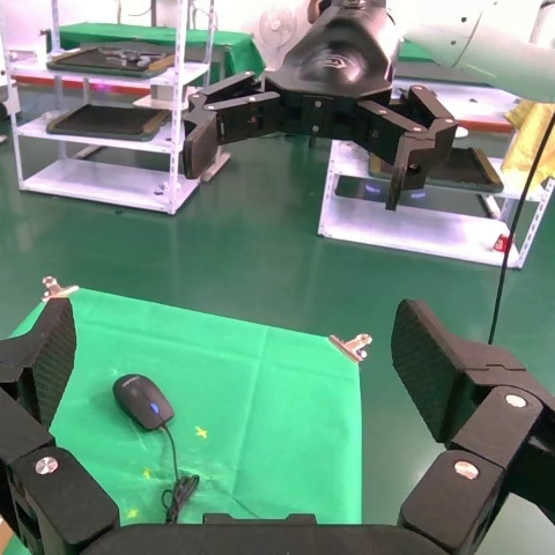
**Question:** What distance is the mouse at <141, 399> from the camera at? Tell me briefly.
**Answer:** Around 27.5 inches.

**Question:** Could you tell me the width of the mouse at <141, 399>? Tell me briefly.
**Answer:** 2.2 inches wide.

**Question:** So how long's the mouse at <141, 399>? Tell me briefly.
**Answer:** Somewhere around 3.6 inches.

